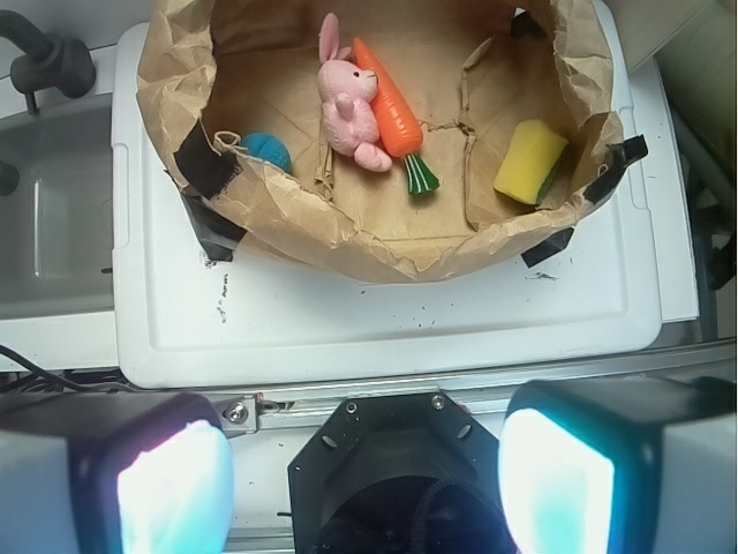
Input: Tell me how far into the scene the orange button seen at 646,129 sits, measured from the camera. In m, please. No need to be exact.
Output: The camera can't see the orange button from here.
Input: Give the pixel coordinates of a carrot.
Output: 391,117
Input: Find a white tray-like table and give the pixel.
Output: 381,323
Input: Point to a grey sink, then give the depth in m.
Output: 58,219, 0.35 m
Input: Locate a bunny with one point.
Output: 346,99
